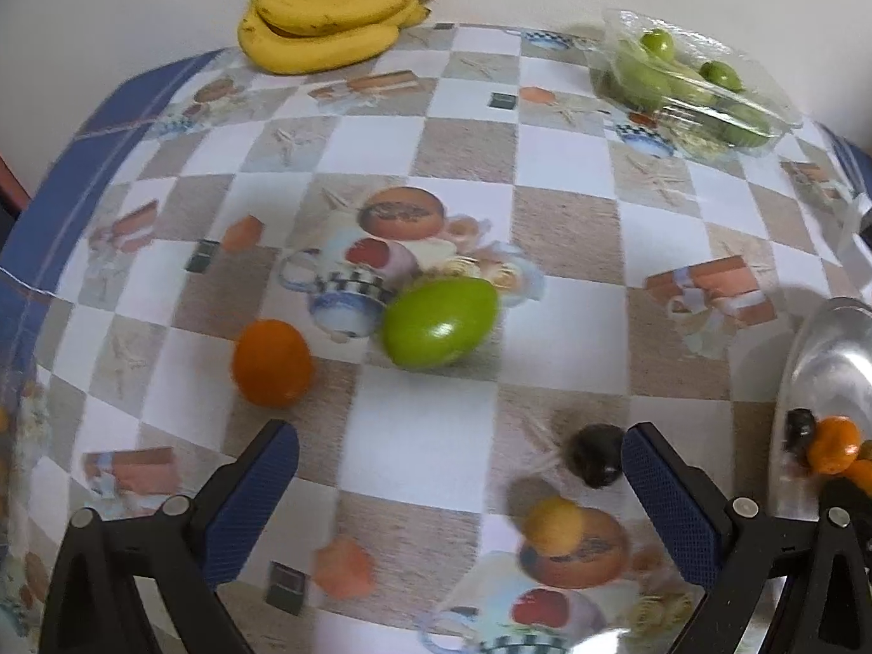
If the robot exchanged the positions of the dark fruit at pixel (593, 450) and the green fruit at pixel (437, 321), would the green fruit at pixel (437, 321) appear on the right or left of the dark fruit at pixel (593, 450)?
Right

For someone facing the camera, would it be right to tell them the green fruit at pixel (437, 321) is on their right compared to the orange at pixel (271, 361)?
No

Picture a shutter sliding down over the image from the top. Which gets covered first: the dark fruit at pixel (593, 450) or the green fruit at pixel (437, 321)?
The green fruit

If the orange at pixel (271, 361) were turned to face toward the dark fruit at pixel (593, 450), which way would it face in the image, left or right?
Right

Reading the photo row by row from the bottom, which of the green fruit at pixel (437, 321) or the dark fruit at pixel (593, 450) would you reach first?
The dark fruit

